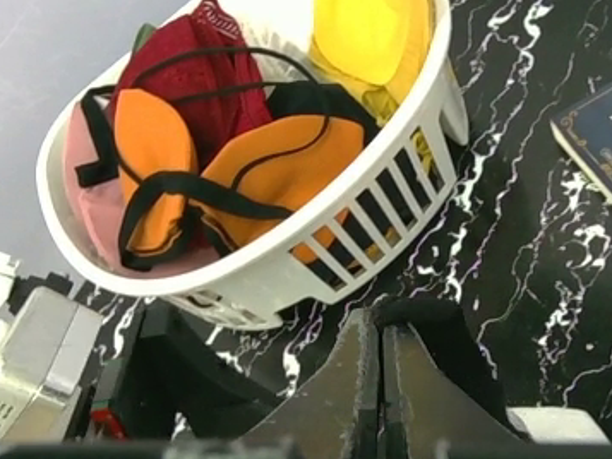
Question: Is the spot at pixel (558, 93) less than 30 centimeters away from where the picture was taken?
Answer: Nope

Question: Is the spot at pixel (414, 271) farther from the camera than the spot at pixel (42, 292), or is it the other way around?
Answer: The spot at pixel (414, 271)

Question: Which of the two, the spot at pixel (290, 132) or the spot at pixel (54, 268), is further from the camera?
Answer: The spot at pixel (54, 268)

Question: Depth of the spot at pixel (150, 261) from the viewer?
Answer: About 56.9 centimeters

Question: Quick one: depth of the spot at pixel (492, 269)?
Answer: About 57.2 centimeters

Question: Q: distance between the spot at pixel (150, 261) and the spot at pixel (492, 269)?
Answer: About 29.0 centimeters

